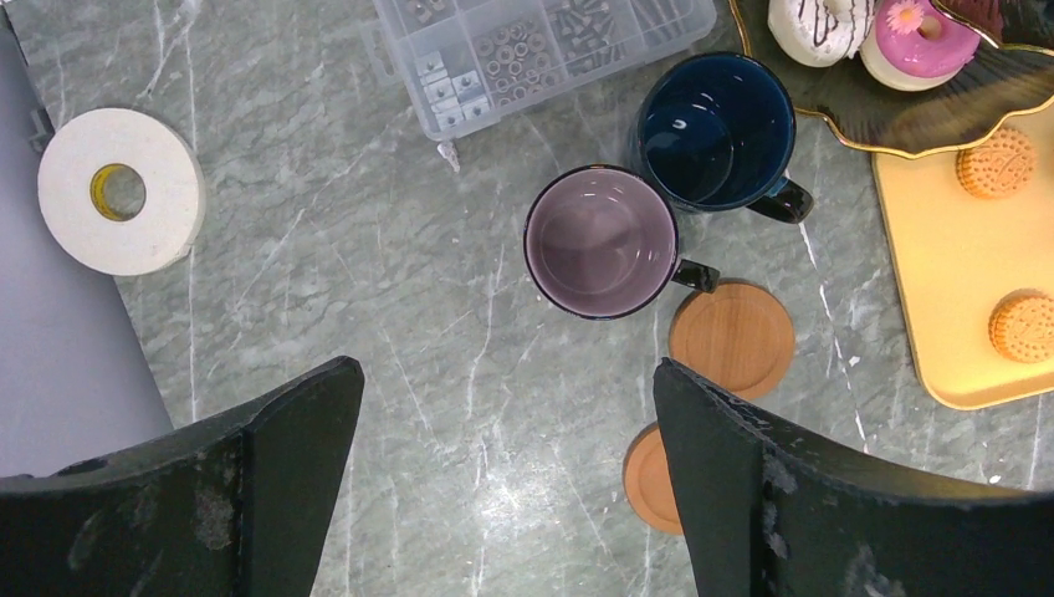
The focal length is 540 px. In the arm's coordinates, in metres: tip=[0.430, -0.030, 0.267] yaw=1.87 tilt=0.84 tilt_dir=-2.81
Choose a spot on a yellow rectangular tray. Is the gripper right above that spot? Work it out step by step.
Yellow rectangular tray: at (945, 299)
Going straight down, the gripper lands at: (527, 310)
Error right in the picture ≈ 0.305 m
Error up in the picture ≈ 0.014 m
Picture right, in the arm's axes = (cos(yaw), sin(yaw)) = (cos(1.87), sin(1.87)) = (-0.295, 0.956)
Picture up, in the arm's axes = (-sin(yaw), cos(yaw)) = (-0.956, -0.295)
Move = error right × picture right + error up × picture up = 0.305 × (-0.295, 0.956) + 0.014 × (-0.956, -0.295) = (-0.103, 0.287) m
New position = tip + move = (0.430, -0.030) + (-0.103, 0.287) = (0.327, 0.257) m
Distance to move = √((-0.103)² + 0.287²) = 0.305 m
Lined up (within 0.02 m)? 0.305 ≥ 0.02, so no
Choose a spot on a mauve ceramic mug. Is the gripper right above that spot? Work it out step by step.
Mauve ceramic mug: at (602, 244)
Going straight down, the gripper lands at: (527, 310)
Error right in the picture ≈ 0.053 m
Error up in the picture ≈ 0.049 m
Picture right, in the arm's axes = (cos(yaw), sin(yaw)) = (cos(1.87), sin(1.87)) = (-0.295, 0.956)
Picture up, in the arm's axes = (-sin(yaw), cos(yaw)) = (-0.956, -0.295)
Move = error right × picture right + error up × picture up = 0.053 × (-0.295, 0.956) + 0.049 × (-0.956, -0.295) = (-0.062, 0.036) m
New position = tip + move = (0.430, -0.030) + (-0.062, 0.036) = (0.368, 0.006) m
Distance to move = √((-0.062)² + 0.036²) = 0.072 m
Lined up (within 0.02 m)? 0.072 ≥ 0.02, so no
